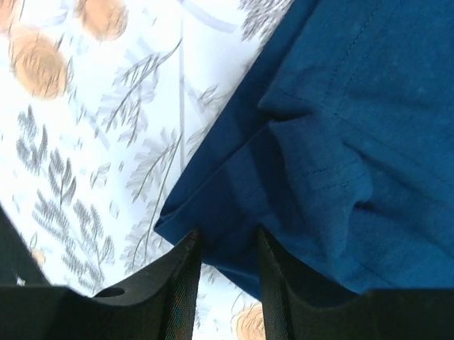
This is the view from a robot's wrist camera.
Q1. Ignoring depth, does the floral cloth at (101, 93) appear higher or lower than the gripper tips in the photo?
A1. Higher

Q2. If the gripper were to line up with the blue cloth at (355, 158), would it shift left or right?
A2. Right

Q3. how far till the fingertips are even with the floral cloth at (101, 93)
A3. About 43 millimetres

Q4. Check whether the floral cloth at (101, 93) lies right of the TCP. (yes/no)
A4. No

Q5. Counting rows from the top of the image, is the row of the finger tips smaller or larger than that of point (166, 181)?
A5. Larger

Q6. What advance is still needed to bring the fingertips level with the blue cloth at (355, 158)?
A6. About 10 millimetres

